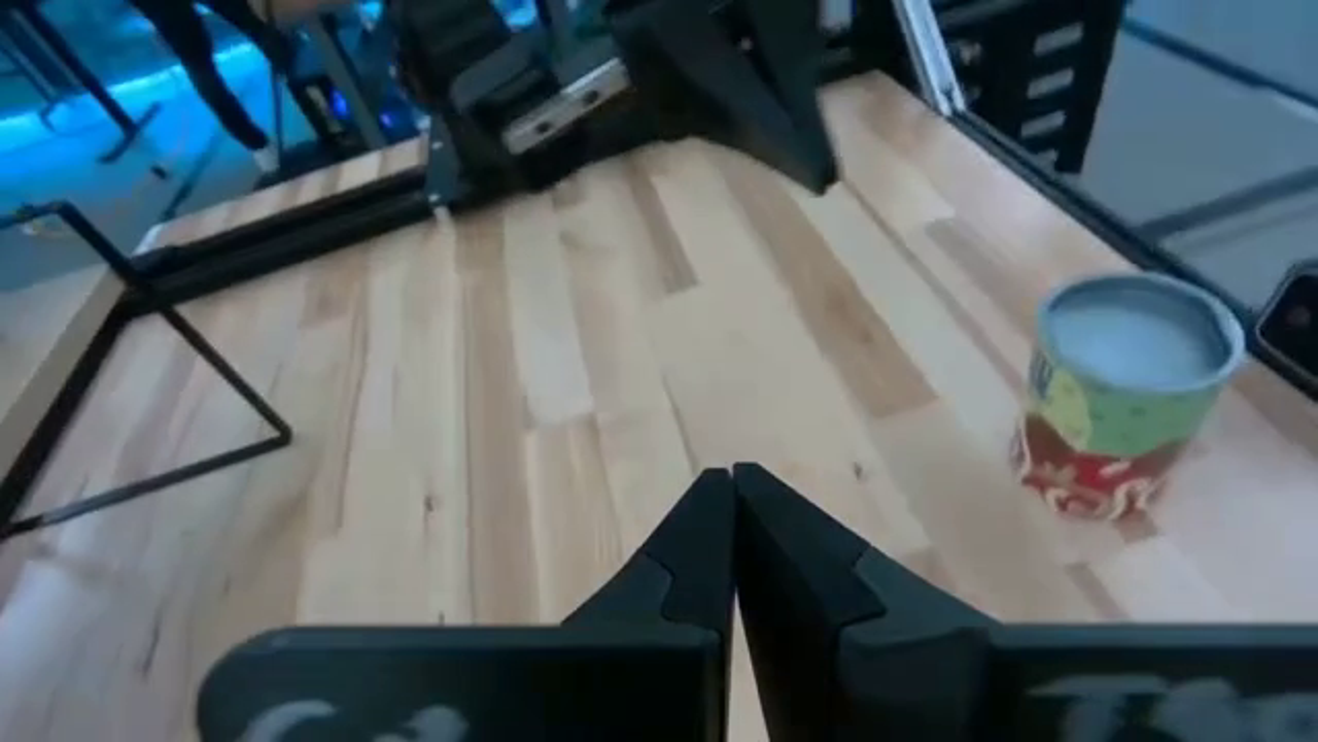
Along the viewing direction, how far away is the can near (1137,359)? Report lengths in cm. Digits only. 25.1
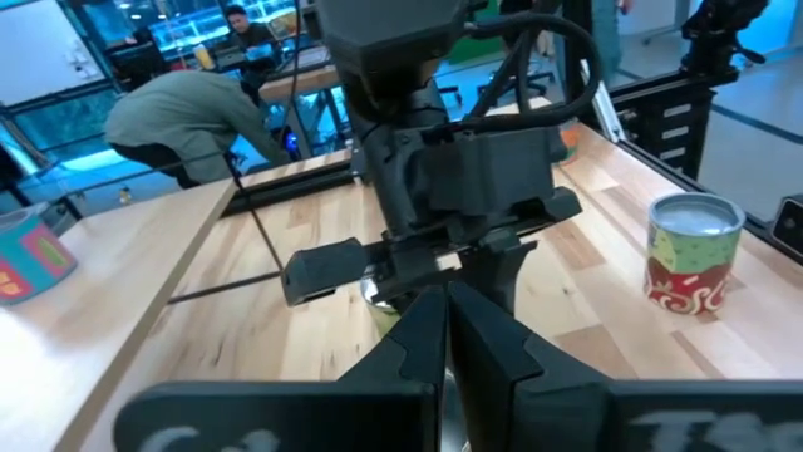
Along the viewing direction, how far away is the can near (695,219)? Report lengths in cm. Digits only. 34.1
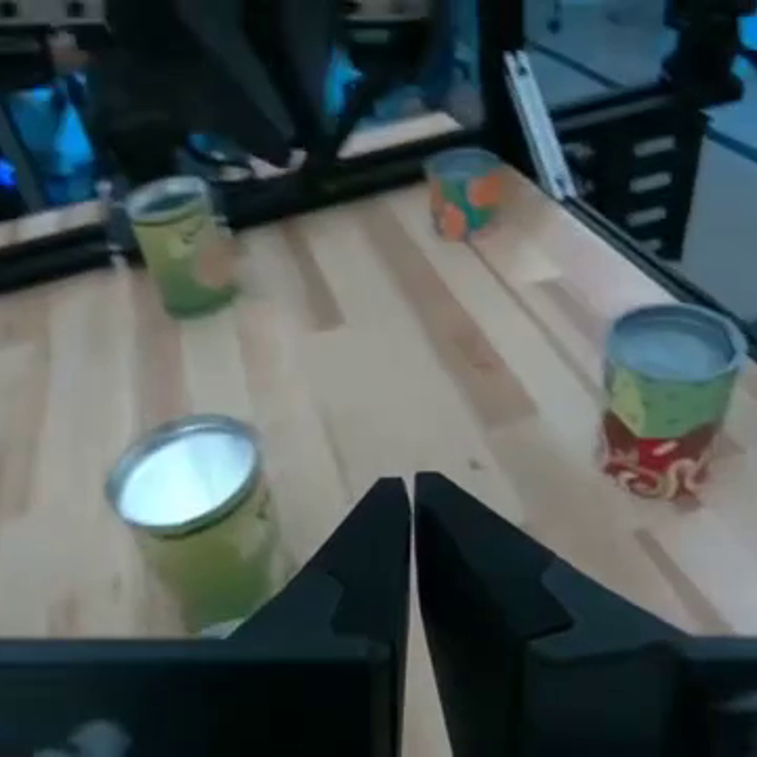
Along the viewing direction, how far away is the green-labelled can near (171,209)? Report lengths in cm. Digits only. 54.8
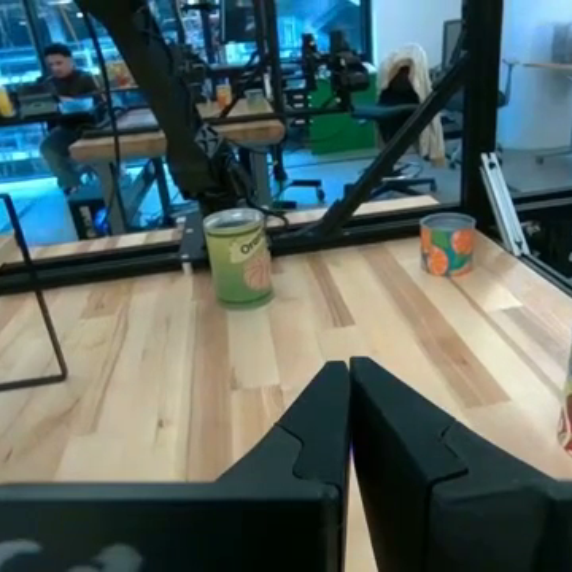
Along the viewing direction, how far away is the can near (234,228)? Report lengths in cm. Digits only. 55.6
